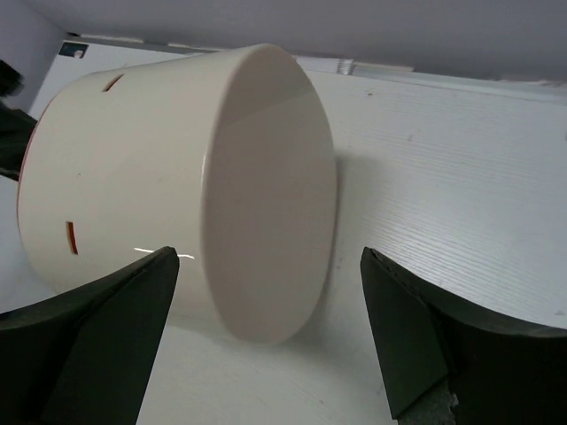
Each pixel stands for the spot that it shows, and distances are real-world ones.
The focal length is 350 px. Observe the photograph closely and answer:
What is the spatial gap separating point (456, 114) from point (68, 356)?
1.348 feet

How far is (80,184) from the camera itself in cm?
22.2

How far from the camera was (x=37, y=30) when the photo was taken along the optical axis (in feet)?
2.594

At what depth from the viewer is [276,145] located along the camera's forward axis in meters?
0.251

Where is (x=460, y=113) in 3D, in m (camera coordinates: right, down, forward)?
(0.193, -0.114, 0.377)

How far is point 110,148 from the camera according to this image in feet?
0.711

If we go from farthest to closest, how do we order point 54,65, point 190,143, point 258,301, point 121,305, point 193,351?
point 54,65 → point 193,351 → point 258,301 → point 190,143 → point 121,305

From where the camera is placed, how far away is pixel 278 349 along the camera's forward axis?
39.9cm

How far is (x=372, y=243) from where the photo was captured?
383 mm

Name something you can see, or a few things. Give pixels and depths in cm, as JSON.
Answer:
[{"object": "cylinder", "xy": [177, 177], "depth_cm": 19.0}, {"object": "table", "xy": [461, 177], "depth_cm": 36.0}]

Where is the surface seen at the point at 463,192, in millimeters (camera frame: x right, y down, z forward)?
(186, -26, 356)

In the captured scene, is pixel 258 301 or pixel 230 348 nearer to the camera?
pixel 258 301

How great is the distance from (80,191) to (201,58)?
0.390 ft

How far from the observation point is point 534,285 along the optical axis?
31.1 centimetres

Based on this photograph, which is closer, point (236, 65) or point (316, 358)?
point (236, 65)

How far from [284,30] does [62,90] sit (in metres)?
0.304

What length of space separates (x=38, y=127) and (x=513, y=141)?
0.426 m

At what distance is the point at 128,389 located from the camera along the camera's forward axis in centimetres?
10.4
